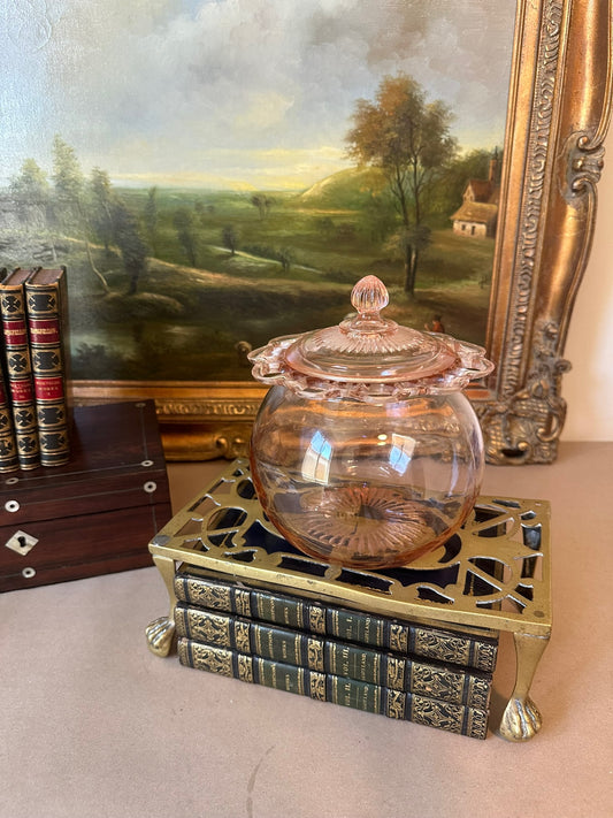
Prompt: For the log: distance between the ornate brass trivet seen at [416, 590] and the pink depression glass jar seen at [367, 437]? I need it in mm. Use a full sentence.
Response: In the real scene, the ornate brass trivet seen at [416, 590] and the pink depression glass jar seen at [367, 437] are separated by 90 millimetres, point to point.

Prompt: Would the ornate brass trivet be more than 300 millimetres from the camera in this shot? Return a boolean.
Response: true

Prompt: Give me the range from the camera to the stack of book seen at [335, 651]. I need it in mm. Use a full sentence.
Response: Along the camera's viewing axis, the stack of book seen at [335, 651] is 580 millimetres out.

